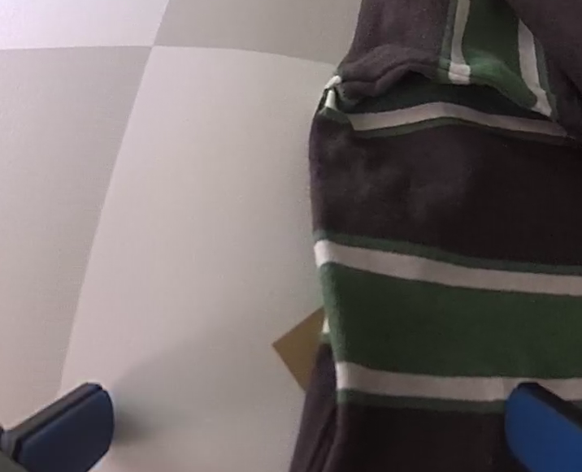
Operator: depth from camera for the point at (275, 148)
Robot: 18.4 cm
Operator: If you stretched a string from the point at (179, 275) straight to the point at (508, 44), how long would it be?
Robot: 12.7 cm
Operator: Depth of the point at (179, 275) from the viewer?
Robot: 16.8 cm
Operator: What's the camera depth reading for the point at (419, 153)?
Robot: 17.4 cm
Operator: Find the real distance, not the image one, between the point at (50, 19) and the point at (275, 148).
Robot: 10.6 cm
Operator: If I'm looking through this camera, how far away is the point at (508, 44)?
Robot: 18.2 cm
Operator: In this picture, how far from the camera is the point at (279, 6)?
Robot: 20.7 cm
Operator: What distance separates the point at (50, 19) from the camera?
Robot: 20.8 cm
